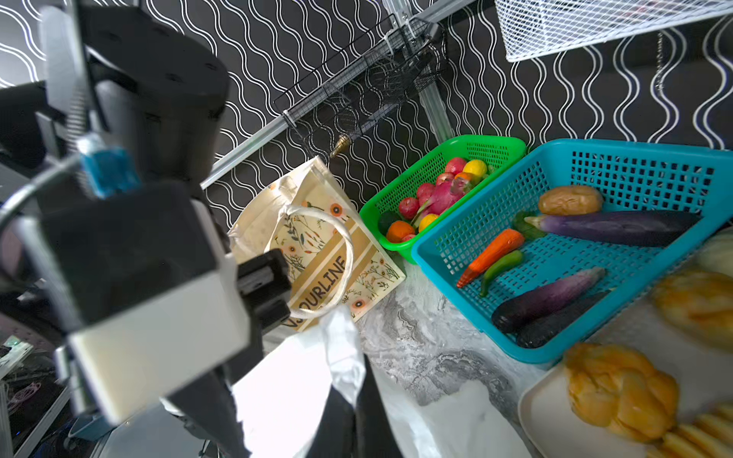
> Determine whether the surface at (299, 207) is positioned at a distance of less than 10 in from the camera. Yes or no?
no
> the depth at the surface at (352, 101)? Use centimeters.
about 65.9 cm
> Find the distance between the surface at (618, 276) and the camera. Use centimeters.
about 36.0 cm
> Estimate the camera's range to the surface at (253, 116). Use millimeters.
about 603 mm
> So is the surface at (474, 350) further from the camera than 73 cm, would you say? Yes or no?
no
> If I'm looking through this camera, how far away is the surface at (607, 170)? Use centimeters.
about 41.6 cm
